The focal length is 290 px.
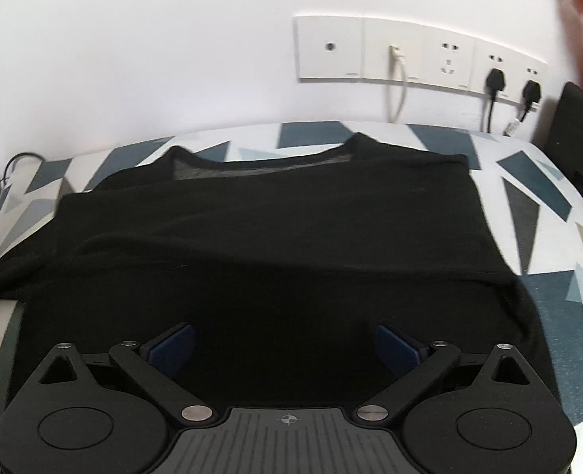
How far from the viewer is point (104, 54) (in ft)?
1.028

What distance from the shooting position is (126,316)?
187mm

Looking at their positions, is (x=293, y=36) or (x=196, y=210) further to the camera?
(x=293, y=36)

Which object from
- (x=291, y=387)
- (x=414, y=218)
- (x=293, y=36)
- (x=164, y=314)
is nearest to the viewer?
(x=291, y=387)

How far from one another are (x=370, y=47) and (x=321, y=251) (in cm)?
29.9

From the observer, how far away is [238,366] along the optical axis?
0.542ft

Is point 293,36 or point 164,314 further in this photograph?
point 293,36

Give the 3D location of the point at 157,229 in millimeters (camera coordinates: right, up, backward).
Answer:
(-111, 7, -233)

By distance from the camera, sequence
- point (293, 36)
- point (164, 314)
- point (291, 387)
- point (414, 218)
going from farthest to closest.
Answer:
point (293, 36)
point (414, 218)
point (164, 314)
point (291, 387)

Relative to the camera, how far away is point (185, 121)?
40.6 centimetres

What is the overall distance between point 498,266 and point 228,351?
207 mm

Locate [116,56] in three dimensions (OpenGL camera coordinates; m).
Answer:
(-0.245, 0.263, -0.320)

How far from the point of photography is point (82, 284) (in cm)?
20.5

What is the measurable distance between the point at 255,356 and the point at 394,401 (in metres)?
0.123

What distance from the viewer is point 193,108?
394mm

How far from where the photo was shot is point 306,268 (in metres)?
0.205

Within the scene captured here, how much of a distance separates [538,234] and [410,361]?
26.0 cm

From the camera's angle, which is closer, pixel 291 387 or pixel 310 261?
pixel 291 387

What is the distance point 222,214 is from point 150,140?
0.879ft

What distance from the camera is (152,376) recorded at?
69 millimetres

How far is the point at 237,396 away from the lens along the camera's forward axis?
153mm

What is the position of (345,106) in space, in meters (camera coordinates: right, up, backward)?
(0.076, 0.185, -0.396)

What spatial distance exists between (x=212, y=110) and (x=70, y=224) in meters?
0.249
